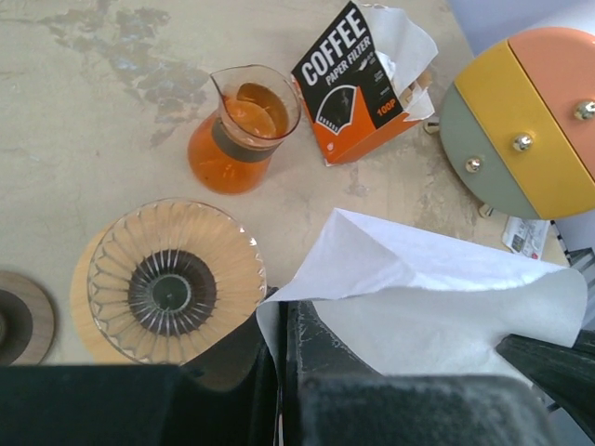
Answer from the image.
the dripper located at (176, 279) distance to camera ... 273 mm
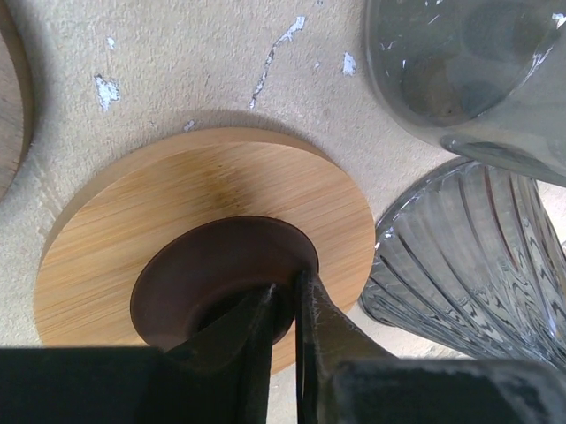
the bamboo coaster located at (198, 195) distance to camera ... 113 mm
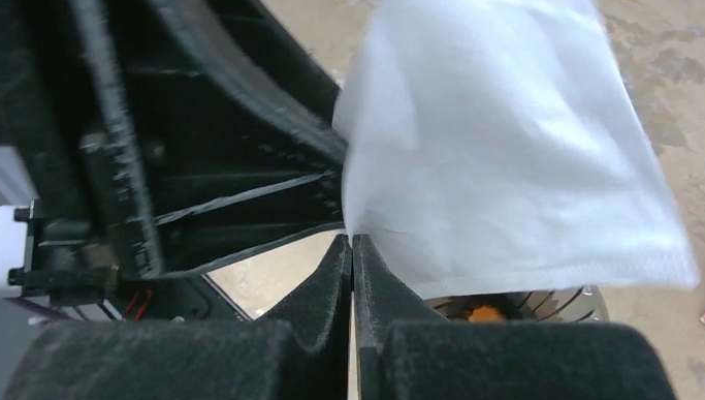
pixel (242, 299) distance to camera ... 466 mm
